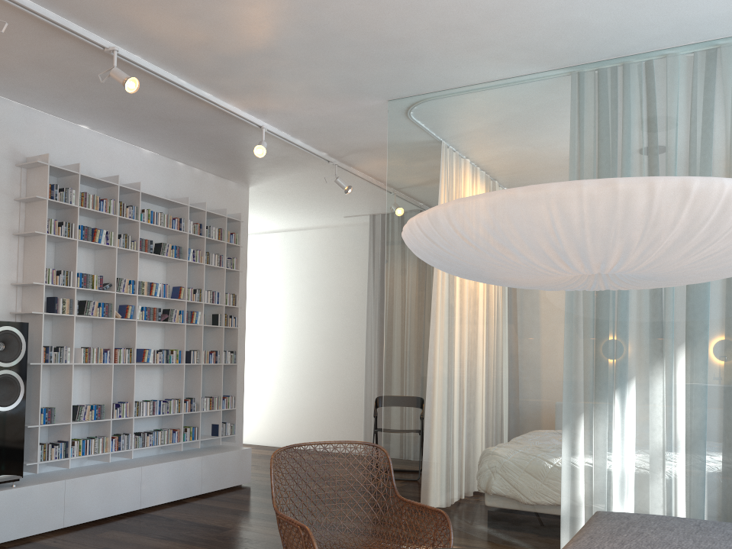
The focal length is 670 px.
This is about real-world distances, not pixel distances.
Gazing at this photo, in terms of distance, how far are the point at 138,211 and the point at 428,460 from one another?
2.86 metres

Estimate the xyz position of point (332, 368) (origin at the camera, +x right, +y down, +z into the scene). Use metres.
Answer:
(-0.41, 1.15, 8.18)

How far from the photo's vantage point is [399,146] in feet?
14.2

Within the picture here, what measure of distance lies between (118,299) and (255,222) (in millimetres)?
3380

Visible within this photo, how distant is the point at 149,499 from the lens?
486 cm

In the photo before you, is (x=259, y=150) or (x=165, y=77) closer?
(x=165, y=77)

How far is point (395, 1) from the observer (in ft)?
10.6

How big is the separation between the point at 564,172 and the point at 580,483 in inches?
67.2

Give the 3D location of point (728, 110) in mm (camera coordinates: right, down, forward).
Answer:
(1809, -814, 3455)

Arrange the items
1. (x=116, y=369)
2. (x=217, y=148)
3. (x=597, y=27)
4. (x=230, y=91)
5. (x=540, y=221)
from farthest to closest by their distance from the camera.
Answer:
(x=217, y=148), (x=116, y=369), (x=230, y=91), (x=597, y=27), (x=540, y=221)

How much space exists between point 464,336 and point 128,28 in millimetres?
2435

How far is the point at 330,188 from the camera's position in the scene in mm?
6639

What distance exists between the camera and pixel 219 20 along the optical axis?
3434 mm

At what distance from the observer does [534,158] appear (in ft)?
12.8

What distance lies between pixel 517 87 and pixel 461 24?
72 cm

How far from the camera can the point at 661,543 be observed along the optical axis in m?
2.57

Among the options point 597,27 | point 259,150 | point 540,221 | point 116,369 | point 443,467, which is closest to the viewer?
point 540,221

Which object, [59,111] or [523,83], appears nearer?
[523,83]

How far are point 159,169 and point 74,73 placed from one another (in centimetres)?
159

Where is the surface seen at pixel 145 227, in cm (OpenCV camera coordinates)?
(-173, -36, 536)

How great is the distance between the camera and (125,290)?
4.98 m

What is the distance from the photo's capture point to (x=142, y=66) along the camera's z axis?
3881 mm

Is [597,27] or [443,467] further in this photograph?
[443,467]
